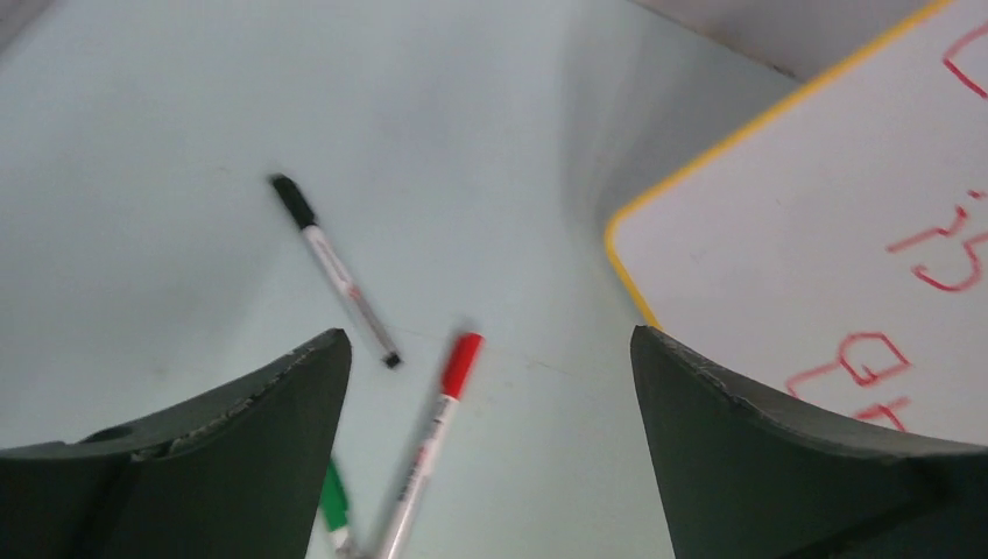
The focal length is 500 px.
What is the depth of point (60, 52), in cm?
31.7
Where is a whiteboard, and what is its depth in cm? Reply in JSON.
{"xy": [801, 250], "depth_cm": 29.4}
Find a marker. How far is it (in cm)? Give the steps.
Pixel: (286, 189)
Endpoints: (277, 174), (395, 366)
Apparent size = √((395 - 277)² + (366 - 174)²) = 225 px
Actual size ≈ 14.3 cm
Distance from the camera = focal length × actual size / apparent size = 500 × 14.3 / 225 = 31.8 cm
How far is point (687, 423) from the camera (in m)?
0.107
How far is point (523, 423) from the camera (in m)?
0.306
